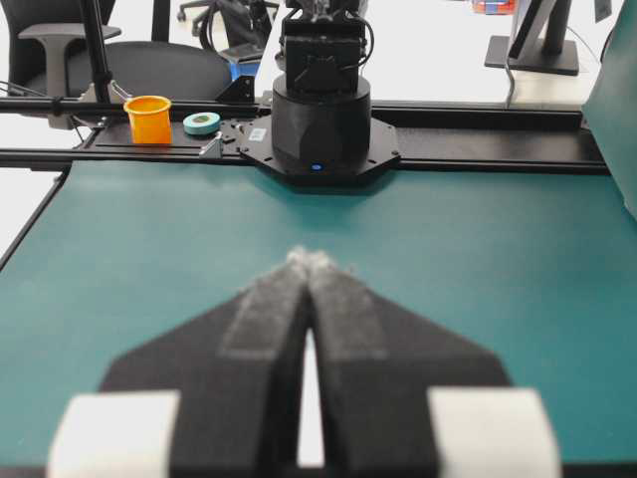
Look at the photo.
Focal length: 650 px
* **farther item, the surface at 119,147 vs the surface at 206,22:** the surface at 206,22
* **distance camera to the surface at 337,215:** 72.9 centimetres
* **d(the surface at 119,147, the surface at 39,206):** 16.5 centimetres
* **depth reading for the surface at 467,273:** 64.1 centimetres
